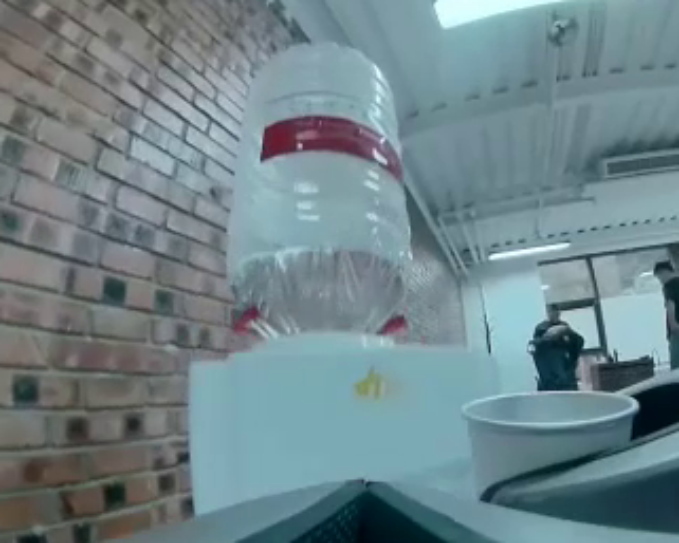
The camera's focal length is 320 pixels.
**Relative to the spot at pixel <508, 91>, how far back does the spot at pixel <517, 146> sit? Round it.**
Roughly 0.57 m farther from the camera.

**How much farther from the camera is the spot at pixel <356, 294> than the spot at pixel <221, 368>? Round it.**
0.12 m.

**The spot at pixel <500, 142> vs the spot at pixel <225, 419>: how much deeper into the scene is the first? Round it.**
Depth difference is 2.55 m.

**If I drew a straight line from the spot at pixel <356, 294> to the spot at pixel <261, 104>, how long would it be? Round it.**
Approximately 0.29 m.

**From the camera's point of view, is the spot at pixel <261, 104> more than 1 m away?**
no

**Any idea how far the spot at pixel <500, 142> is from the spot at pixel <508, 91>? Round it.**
That's roughly 0.61 m.

